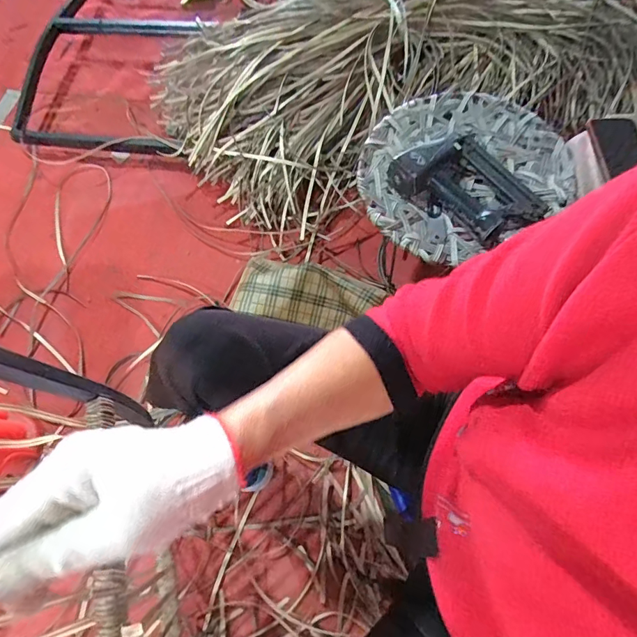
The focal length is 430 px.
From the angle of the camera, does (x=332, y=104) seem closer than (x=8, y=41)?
Yes

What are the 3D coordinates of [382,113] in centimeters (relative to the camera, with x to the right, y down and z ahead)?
(14.4, -46.7, 98.4)

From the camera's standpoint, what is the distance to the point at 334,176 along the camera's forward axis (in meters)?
1.009

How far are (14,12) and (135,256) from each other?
1.185 meters

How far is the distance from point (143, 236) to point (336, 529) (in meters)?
0.788

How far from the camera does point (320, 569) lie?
78.7cm

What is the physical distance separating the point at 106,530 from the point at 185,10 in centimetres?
165.5

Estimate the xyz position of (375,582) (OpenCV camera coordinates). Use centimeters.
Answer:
(9.7, 45.8, 77.3)

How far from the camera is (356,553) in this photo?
31.01 inches

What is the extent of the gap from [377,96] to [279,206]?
1.076ft

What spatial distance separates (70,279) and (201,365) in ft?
2.430

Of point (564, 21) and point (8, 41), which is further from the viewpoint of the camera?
point (8, 41)

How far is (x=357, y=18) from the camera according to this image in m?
0.977

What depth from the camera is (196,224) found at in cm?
105.4

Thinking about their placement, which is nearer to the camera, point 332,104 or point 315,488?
point 315,488

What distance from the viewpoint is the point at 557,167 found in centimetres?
73.9

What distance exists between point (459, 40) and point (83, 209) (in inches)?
39.90

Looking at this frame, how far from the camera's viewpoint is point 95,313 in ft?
3.228

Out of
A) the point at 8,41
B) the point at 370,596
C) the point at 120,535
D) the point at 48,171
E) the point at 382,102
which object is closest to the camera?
the point at 120,535

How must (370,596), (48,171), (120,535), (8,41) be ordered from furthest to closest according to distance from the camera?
(8,41)
(48,171)
(370,596)
(120,535)

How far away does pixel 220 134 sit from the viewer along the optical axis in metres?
0.973

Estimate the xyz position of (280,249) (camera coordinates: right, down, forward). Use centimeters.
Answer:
(-9.1, -16.6, 102.3)

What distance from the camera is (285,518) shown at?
816 mm
